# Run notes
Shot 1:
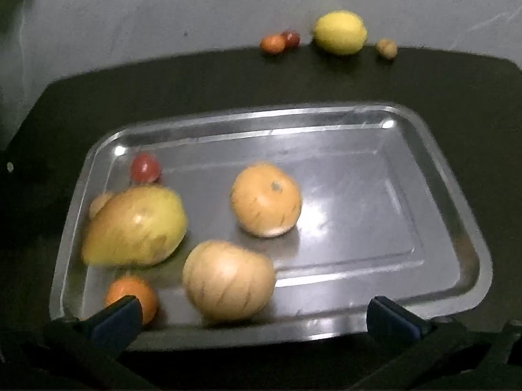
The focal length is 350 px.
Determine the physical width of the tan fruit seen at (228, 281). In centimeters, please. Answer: It's about 5.0 centimetres across.
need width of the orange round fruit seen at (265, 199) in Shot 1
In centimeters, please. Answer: I'd put it at 4.4 centimetres.
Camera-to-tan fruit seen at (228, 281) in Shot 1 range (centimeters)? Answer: The tan fruit seen at (228, 281) in Shot 1 sits about 18.0 centimetres away.
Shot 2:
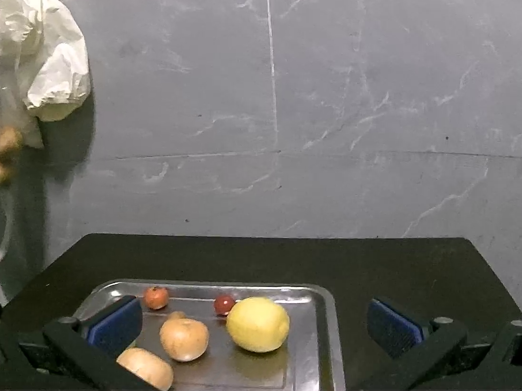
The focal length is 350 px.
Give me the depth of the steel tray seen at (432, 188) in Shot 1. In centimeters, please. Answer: I'd estimate 25.3 centimetres.
